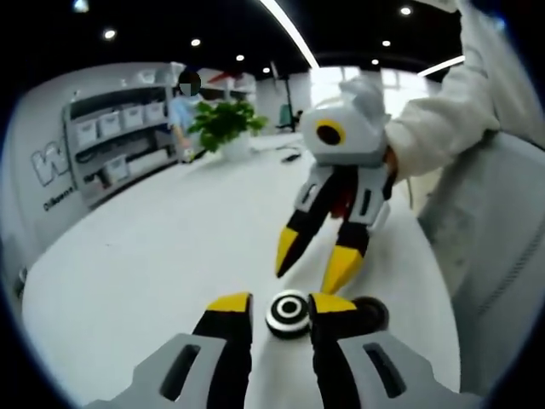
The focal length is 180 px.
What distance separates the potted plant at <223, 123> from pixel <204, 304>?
About 28.0 inches.
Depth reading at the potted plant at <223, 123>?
About 26.7 inches.
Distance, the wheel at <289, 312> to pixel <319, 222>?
About 3.8 inches.
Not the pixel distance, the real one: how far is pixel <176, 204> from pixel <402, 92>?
About 215.0 inches.
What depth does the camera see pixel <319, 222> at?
About 7.3 inches.
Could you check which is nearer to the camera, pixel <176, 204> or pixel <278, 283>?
Pixel <278, 283>.
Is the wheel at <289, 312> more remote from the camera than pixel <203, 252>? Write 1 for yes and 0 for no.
0
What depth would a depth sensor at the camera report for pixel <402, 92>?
About 125.0 inches.
